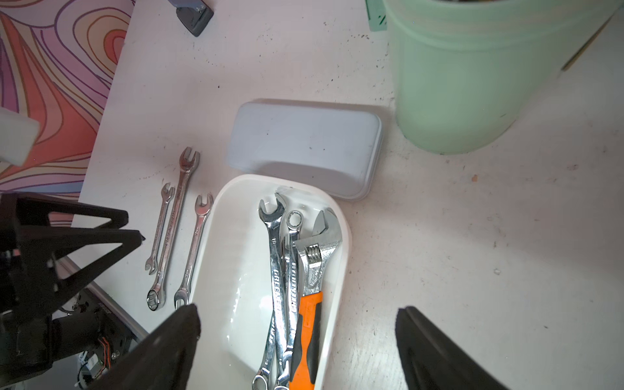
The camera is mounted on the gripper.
Relative to the gripper, is the wrench at (187, 164) on the left? True or false?
true

What is the remaining forward travel for the fingers to reach the wrench at (187, 164)? [inches]
12.0 inches

